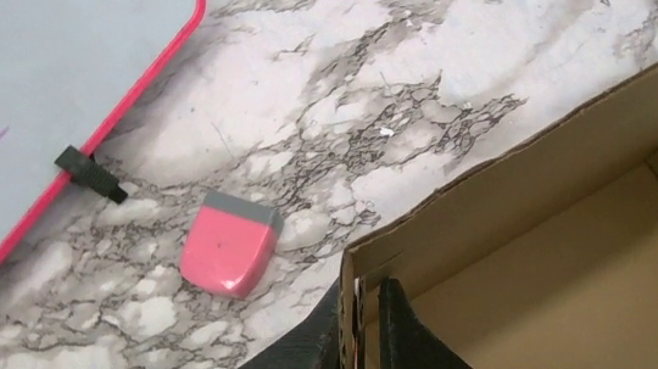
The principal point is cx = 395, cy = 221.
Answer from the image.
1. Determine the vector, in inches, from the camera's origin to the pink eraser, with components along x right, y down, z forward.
[-3.4, 0.1, 11.2]
